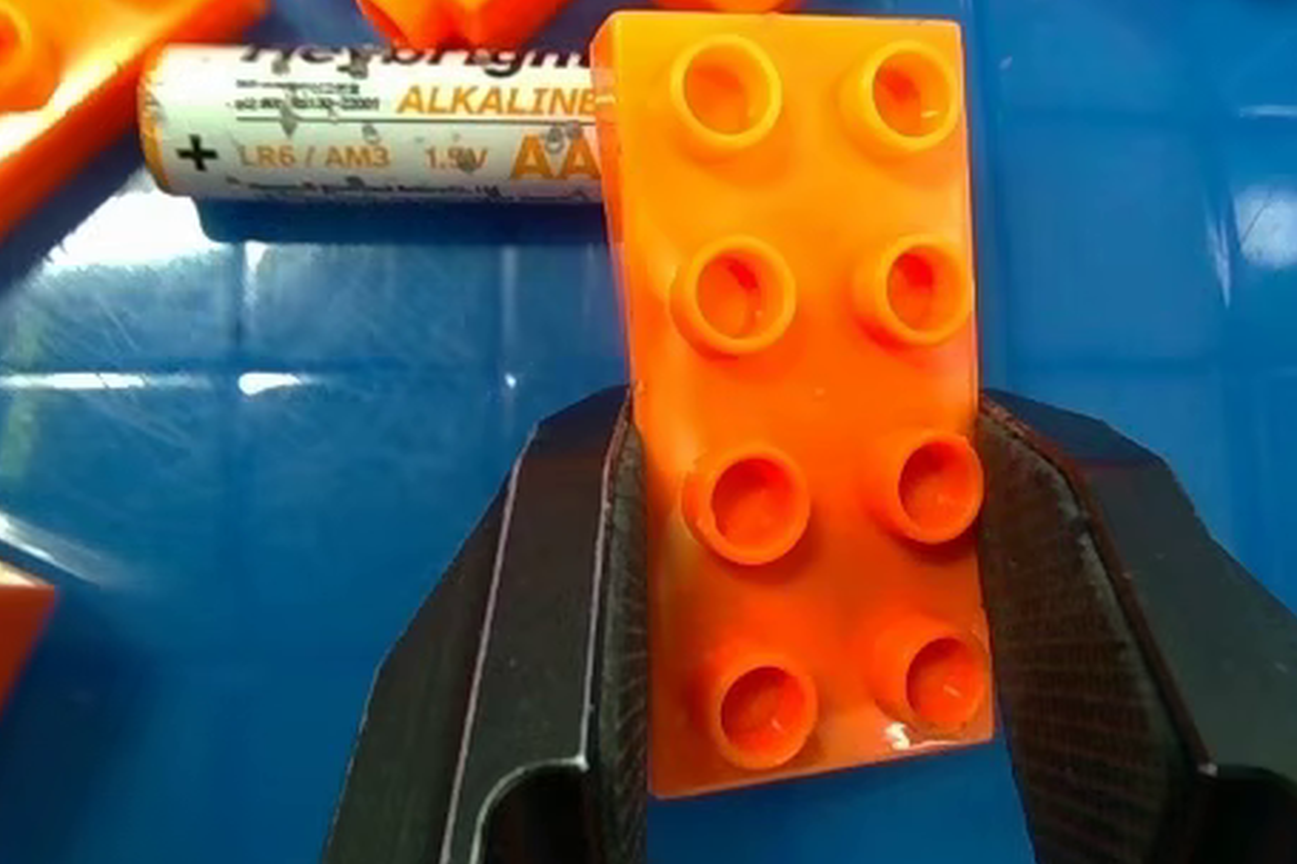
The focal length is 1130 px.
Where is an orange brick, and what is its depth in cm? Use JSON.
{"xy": [782, 155], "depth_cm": 9.1}
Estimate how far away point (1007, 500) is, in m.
0.084
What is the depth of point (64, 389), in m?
0.108
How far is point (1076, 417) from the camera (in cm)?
8.8
